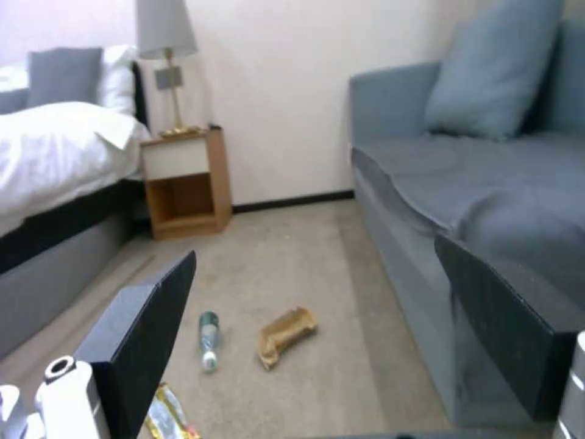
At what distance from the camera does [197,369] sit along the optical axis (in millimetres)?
770

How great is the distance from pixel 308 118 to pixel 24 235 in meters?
1.443

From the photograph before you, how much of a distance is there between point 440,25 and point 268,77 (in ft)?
3.450

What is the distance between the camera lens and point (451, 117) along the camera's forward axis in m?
1.294

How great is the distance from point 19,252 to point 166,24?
1.028 m

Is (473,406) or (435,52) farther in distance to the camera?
(435,52)

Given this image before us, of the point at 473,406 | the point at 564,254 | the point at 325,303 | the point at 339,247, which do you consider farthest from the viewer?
the point at 339,247

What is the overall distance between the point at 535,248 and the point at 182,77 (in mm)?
1942

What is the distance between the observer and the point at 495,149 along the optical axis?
886 millimetres

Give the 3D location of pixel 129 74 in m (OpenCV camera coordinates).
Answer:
(-0.990, -0.649, 1.816)

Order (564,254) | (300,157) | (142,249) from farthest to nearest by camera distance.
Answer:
1. (300,157)
2. (142,249)
3. (564,254)

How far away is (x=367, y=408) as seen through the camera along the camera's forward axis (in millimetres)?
603

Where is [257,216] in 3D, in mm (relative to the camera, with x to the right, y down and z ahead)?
(-220, 1, 1918)

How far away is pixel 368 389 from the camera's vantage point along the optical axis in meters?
0.641

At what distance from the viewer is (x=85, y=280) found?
4.281 ft

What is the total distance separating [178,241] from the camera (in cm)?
169.4

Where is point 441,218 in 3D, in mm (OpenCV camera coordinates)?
(251, 3, 501)

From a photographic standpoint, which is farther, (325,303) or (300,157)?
(300,157)

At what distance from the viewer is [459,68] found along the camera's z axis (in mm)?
1315

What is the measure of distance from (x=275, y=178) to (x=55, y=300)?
1241mm

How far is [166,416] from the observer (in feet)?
2.097

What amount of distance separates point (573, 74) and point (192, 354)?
4.463ft

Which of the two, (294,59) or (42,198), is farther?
(294,59)
